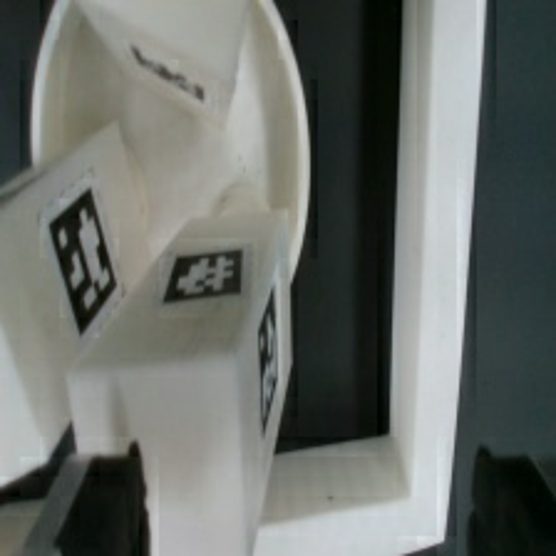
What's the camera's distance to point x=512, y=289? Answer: It's roughly 0.208 m from the lens.
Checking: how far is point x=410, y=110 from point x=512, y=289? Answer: Close to 0.090 m.
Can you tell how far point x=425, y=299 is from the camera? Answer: Depth: 0.167 m.
